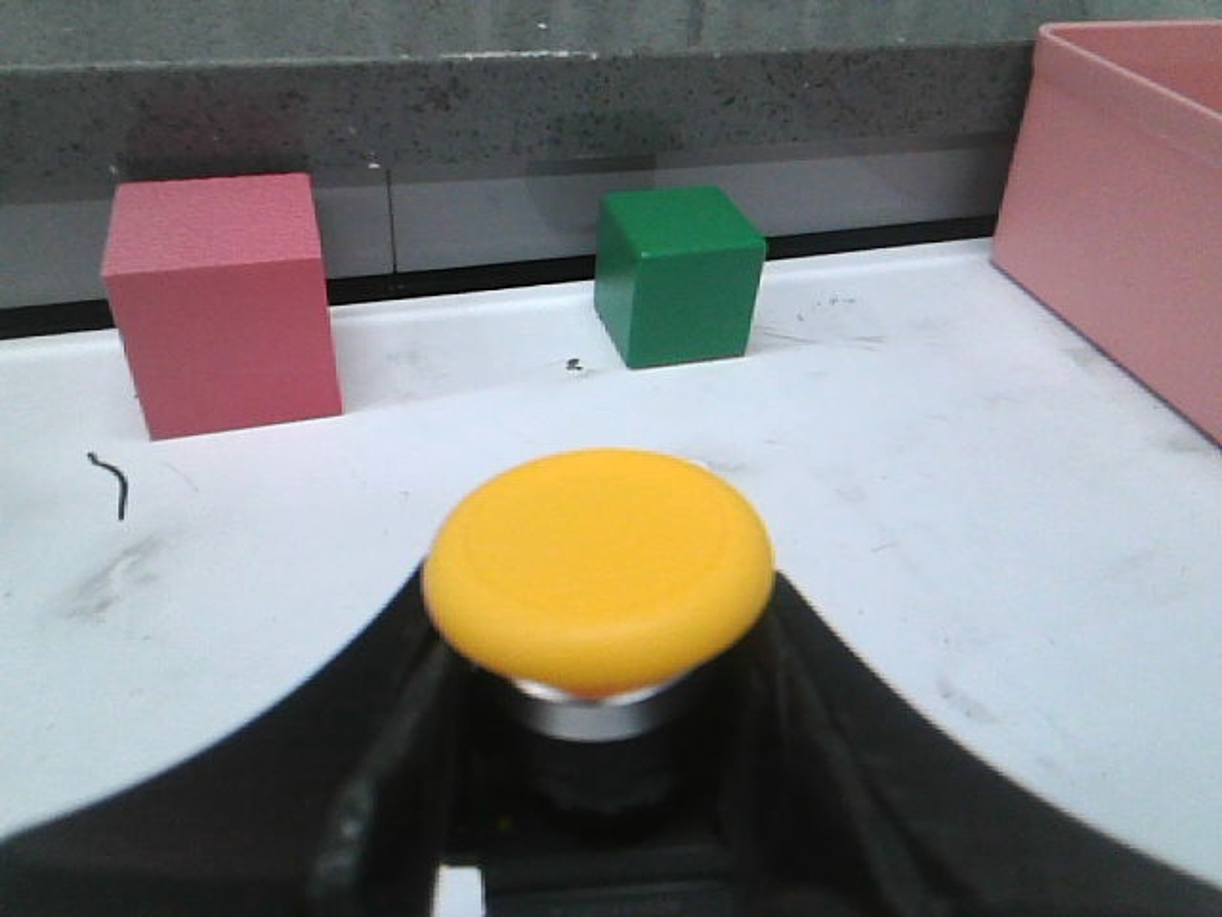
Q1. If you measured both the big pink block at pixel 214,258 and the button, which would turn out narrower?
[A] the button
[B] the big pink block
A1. A

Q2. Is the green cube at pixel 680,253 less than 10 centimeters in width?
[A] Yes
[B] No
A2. A

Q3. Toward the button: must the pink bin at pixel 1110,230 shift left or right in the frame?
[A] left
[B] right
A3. A

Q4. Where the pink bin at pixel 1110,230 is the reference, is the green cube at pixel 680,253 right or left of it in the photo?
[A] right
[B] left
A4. B

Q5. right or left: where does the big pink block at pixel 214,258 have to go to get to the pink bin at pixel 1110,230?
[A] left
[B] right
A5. B

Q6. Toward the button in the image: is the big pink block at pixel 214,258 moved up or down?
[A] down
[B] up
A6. A

